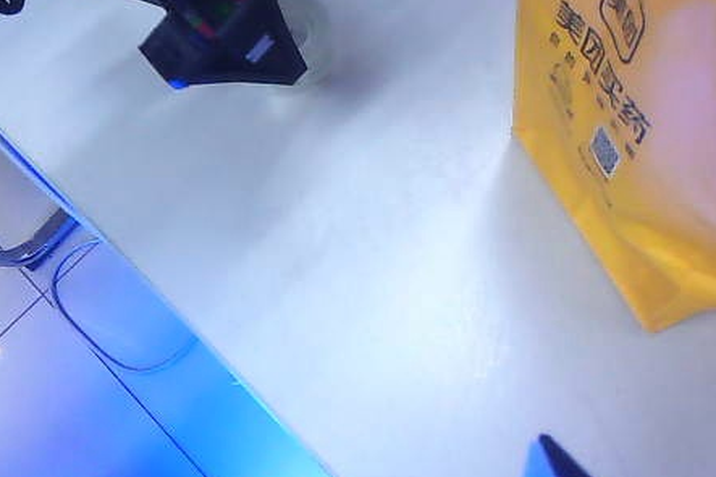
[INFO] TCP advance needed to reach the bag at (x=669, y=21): 9.2 cm
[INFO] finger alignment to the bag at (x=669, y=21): right by 8.4 cm, then up by 2.4 cm
